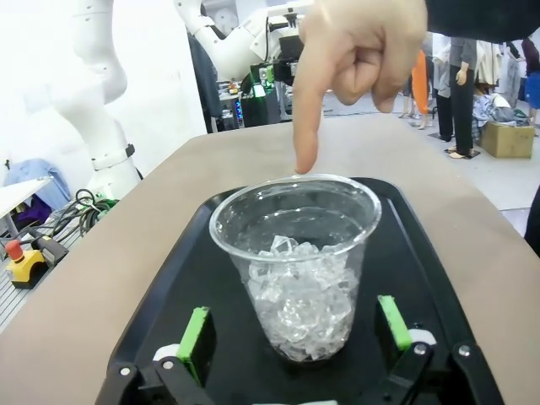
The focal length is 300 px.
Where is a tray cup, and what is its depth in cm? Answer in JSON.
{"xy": [295, 232], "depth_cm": 20.3}
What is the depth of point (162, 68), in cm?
148.6
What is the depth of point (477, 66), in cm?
309.2
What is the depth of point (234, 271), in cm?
29.4
